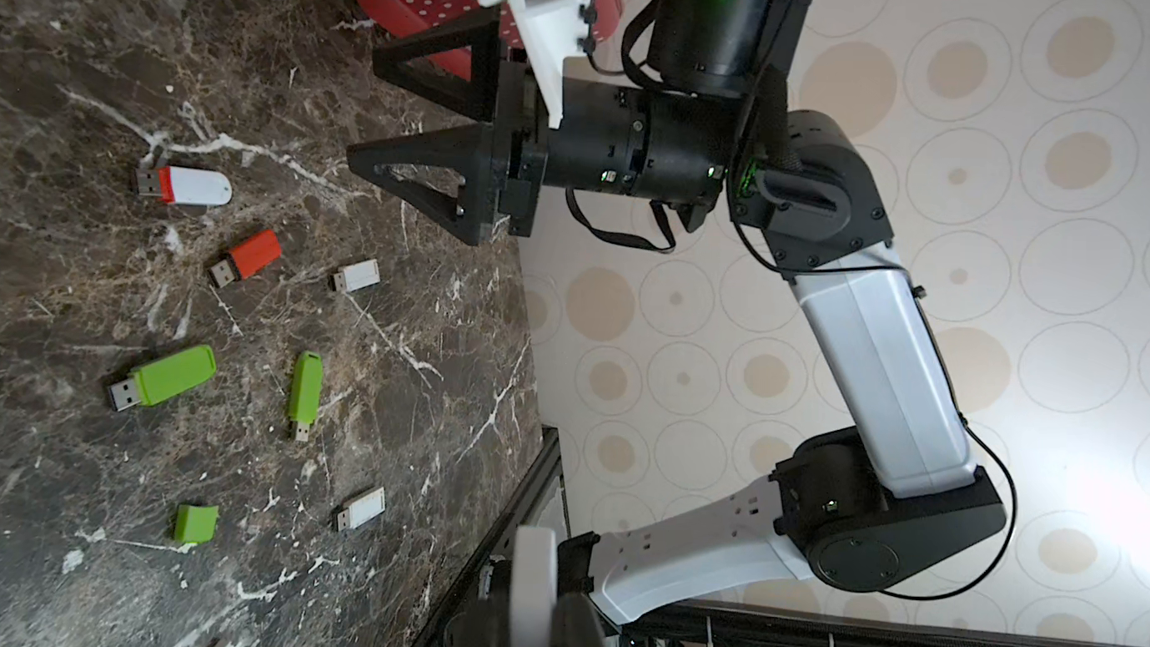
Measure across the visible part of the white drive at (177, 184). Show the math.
Physical size ≈ 5.0 cm
Opposite edges: (135, 180), (232, 191)
Apparent size = sqrt((232 - 135)^2 + (191 - 180)^2) = 98 px
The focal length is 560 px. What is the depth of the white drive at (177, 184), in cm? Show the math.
Depth = focal length * physical size / apparent size = 560 * 5.0 / 98 = 28.6 cm
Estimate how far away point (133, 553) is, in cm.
26.9
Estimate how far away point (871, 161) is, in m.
0.693
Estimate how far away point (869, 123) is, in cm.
68.5
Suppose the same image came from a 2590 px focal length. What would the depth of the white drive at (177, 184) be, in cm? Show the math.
Depth = focal length * physical size / apparent size = 2590 * 5.0 / 98 = 132.1 cm
